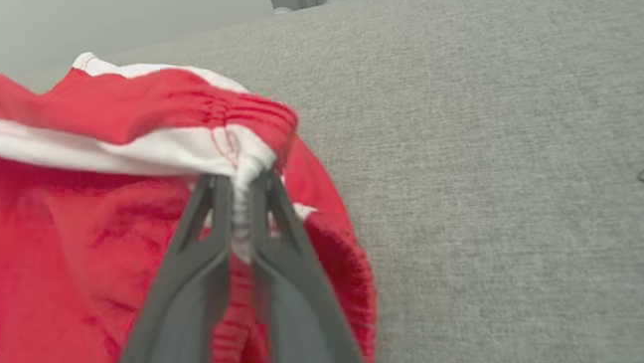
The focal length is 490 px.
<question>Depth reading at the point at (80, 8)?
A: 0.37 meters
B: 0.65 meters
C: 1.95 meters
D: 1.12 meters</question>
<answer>B</answer>
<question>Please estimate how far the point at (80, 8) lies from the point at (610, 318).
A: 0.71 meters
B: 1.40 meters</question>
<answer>A</answer>
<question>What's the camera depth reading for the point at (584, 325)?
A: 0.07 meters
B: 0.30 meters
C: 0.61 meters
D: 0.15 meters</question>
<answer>D</answer>
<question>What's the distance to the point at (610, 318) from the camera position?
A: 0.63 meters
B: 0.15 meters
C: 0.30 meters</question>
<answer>B</answer>
